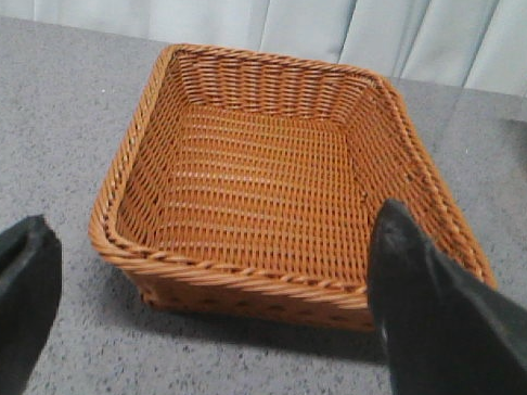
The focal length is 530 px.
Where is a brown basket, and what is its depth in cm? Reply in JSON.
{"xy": [275, 191], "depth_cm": 45.4}
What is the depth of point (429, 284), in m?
0.088
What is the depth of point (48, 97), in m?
0.561
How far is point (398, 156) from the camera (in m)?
0.452
